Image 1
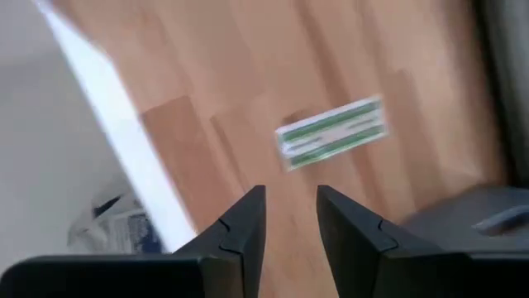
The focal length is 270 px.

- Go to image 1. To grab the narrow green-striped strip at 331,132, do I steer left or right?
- Right
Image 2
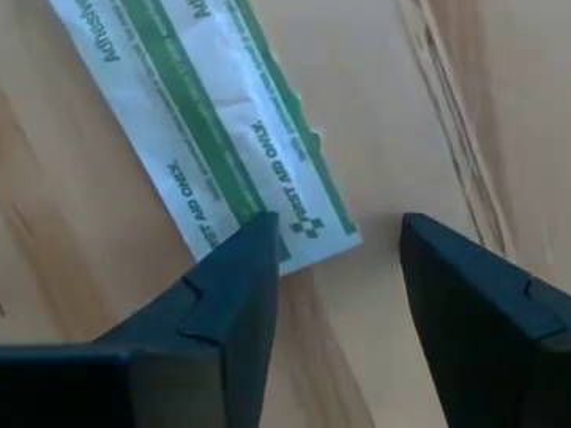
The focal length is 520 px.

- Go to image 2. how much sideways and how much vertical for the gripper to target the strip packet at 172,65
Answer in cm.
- Left 3.5cm, then up 3.4cm
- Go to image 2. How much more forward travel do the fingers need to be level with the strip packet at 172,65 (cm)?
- 0.8cm
